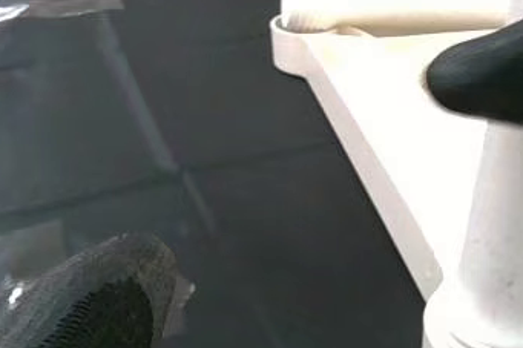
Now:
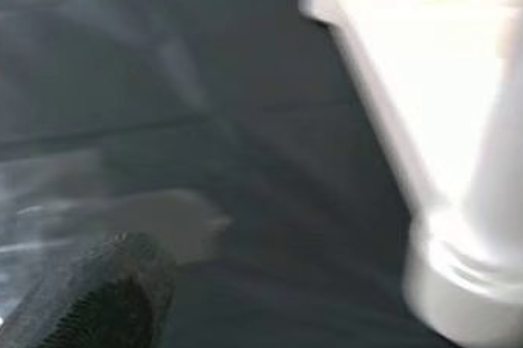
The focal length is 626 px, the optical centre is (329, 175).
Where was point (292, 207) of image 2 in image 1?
[265, 267]
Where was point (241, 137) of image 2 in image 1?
[210, 195]
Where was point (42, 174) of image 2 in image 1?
[3, 253]
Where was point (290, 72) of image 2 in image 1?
[258, 121]
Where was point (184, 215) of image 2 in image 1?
hidden
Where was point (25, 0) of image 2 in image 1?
out of view
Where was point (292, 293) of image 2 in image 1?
out of view
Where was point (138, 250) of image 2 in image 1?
on the gripper
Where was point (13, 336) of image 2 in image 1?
on the gripper
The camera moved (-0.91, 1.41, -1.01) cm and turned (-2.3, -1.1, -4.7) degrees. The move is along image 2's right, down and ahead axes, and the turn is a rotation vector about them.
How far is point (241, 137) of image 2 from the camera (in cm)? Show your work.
In image 1: (210, 195)
Lens distortion: small
Without the rotation = (210, 195) rotated by (2.3, 1.1, 4.7) degrees = (222, 161)
Disparity in y = 161 − 137 = 24 px
Pixels from centre = 161 − 175 = -14 px
Depth = (focal length × move down − pixels from centre × move ahead) ÷ disparity = (626 × 1.41 − (-14) × (-1.01)) ÷ 24 = (882.66 − 14.14) ÷ 24 = 868.52 ÷ 24 = 36.2 cm
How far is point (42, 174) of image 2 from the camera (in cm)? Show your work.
In image 1: (3, 253)
Lens distortion: small
Without the rotation = (3, 253) rotated by (2.3, 1.1, 4.7) degrees = (15, 201)
Disparity in x = 15 − 42 = -27 px
Pixels from centre = 15 − 329 = -314 px
Depth = (focal length × move right − pixels from centre × move ahead) ÷ disparity = (626 × (-0.91) − (-314) × (-1.01)) ÷ (-27) = (-569.66 − 317.14) ÷ (-27) = -886.8 ÷ (-27) = 32.8 cm
